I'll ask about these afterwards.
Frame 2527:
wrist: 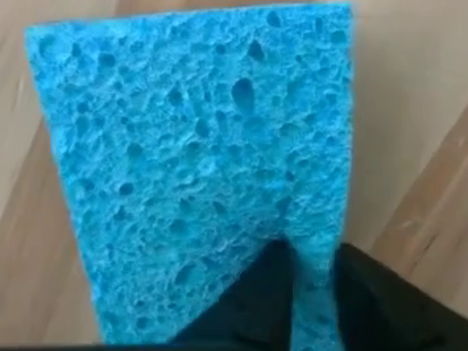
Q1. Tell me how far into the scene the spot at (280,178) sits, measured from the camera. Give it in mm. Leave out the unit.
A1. 85

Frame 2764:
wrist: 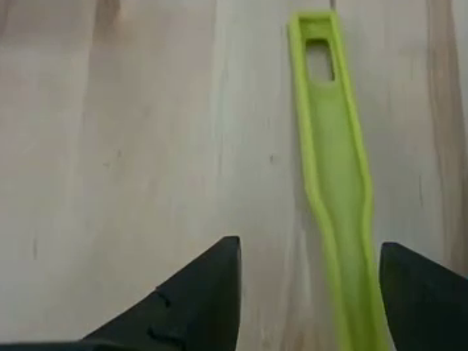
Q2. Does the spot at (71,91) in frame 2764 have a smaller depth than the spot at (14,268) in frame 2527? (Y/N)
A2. N

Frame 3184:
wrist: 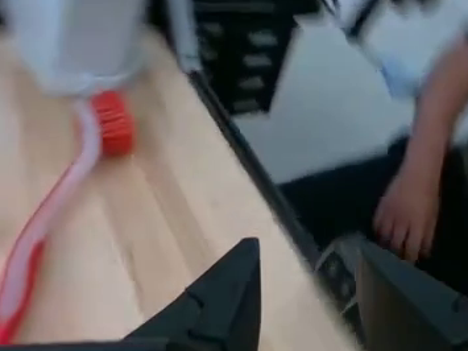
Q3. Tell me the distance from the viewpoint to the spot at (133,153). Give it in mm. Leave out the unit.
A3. 411

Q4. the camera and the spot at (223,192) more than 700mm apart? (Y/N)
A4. N

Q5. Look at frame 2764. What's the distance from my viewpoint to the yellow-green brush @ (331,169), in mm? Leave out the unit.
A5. 136

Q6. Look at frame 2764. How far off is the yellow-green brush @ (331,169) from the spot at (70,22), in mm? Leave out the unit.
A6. 107

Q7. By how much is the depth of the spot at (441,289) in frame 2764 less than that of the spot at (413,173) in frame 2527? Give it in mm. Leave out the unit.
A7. 26

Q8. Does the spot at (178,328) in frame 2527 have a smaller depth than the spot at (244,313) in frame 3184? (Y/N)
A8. N

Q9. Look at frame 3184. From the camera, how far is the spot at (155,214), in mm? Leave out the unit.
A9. 371

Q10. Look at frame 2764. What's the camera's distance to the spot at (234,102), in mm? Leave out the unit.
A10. 148

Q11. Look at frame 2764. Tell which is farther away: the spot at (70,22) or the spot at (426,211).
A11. spot at (70,22)

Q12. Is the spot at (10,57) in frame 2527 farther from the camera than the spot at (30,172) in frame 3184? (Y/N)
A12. N

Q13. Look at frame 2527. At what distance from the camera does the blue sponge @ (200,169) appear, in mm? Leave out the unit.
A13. 85

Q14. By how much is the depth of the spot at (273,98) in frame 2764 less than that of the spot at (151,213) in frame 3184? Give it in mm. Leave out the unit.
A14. 223

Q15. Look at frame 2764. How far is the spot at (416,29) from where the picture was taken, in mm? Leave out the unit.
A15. 150

